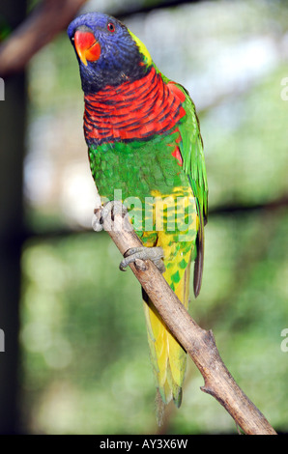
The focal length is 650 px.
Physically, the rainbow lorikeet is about 0.27 m in length.
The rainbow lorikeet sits 0.45 m from the camera.
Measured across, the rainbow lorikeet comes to 0.08 m.
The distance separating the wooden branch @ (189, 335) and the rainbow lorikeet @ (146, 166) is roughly 0.12 m.
